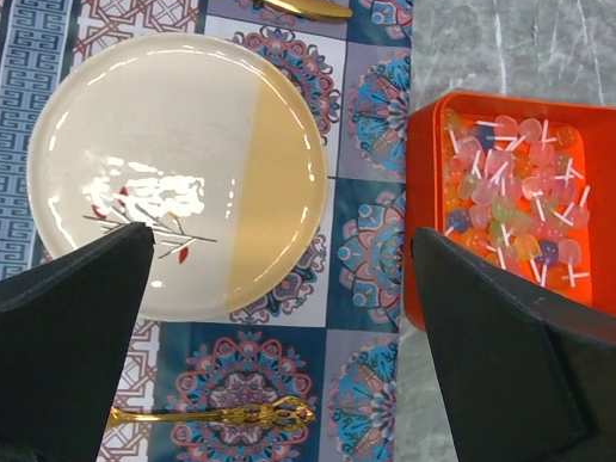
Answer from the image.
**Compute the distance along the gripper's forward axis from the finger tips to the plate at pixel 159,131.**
The plate at pixel 159,131 lies ahead of the gripper tips, along the gripper axis, by 161 mm.

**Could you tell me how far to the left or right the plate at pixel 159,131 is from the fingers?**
The sideways correction needed to align the end effector with the plate at pixel 159,131 is 98 mm to the left.

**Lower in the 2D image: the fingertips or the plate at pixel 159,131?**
In the 2D image, the fingertips appear lower than the plate at pixel 159,131.

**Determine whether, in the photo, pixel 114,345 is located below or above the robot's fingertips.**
In the photo, pixel 114,345 is below the robot's fingertips.

